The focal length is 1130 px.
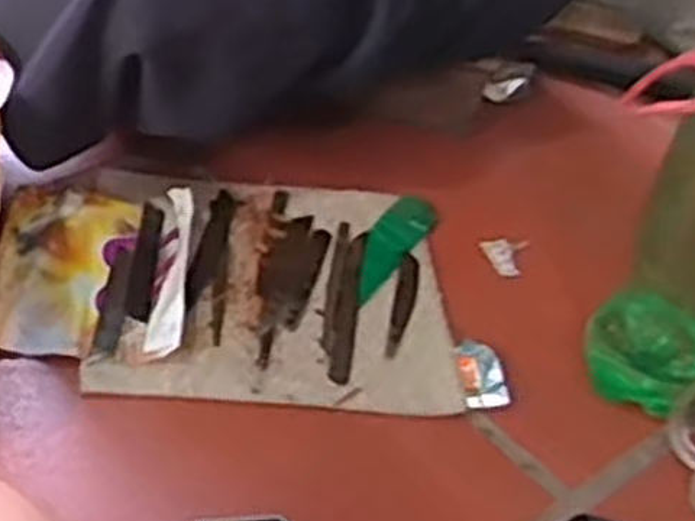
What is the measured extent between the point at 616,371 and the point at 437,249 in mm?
203

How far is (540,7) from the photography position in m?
1.158

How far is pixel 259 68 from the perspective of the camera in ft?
3.099

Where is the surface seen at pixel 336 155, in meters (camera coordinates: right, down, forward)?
(-0.014, -0.106, 1.163)

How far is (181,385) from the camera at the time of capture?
0.886 meters

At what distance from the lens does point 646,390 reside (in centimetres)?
98.1

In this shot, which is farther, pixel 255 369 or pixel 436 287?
pixel 436 287

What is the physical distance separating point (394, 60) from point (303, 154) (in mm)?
132

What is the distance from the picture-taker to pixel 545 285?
1093 millimetres

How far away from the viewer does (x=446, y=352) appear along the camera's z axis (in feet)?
3.214

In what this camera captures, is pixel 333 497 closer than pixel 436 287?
Yes

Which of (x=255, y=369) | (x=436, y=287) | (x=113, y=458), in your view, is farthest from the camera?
(x=436, y=287)

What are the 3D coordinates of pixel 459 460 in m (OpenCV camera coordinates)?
(0.087, 0.159, 0.902)

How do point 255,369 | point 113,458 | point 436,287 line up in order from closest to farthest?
point 113,458 → point 255,369 → point 436,287

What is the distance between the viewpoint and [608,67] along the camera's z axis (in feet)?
4.756

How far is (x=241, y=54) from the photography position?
36.09 inches

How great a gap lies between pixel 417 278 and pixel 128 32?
1.168ft

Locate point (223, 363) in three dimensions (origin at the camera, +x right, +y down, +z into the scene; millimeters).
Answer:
(-102, 85, 912)

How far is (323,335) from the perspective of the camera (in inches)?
37.97

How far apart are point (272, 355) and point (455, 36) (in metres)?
0.387

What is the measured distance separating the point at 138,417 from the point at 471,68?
1.746 feet

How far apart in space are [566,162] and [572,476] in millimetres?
457

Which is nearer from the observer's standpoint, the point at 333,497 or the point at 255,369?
the point at 333,497
